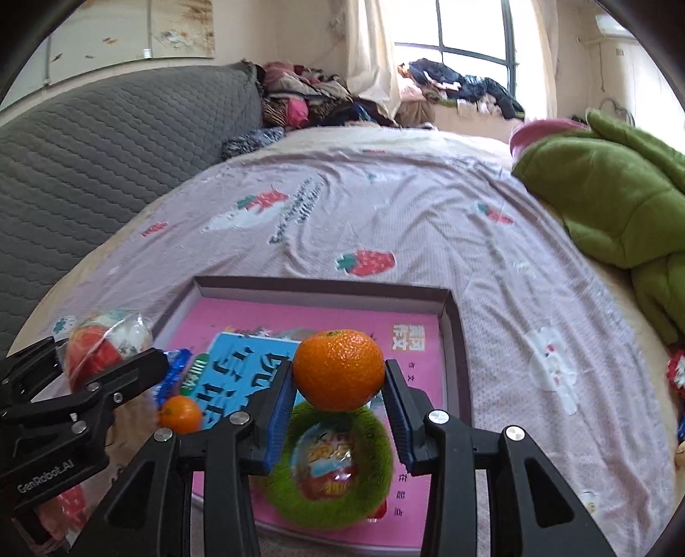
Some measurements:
Q1. What depth would a depth sensor at the camera report for the small wrapped toy @ <328, 467>?
(a) 0.07 metres
(b) 0.12 metres
(c) 0.04 metres
(d) 0.19 metres
A1. (b)

Q2. Is the spot at <132, 284> farther from the camera than the mandarin @ <338, 369>?
(a) Yes
(b) No
A2. (a)

Q3. What's the camera's distance to the spot at <411, 275>?
(a) 0.07 metres
(b) 0.15 metres
(c) 0.61 metres
(d) 0.30 metres
A3. (d)

Q4. How far is the spot at <232, 284> from where the picture was taken?
(a) 0.15 metres
(b) 1.07 metres
(c) 0.29 metres
(d) 0.55 metres
A4. (c)

Q5. Range to the spot at <217, 305>?
(a) 0.14 metres
(b) 0.29 metres
(c) 0.60 metres
(d) 0.07 metres
A5. (b)

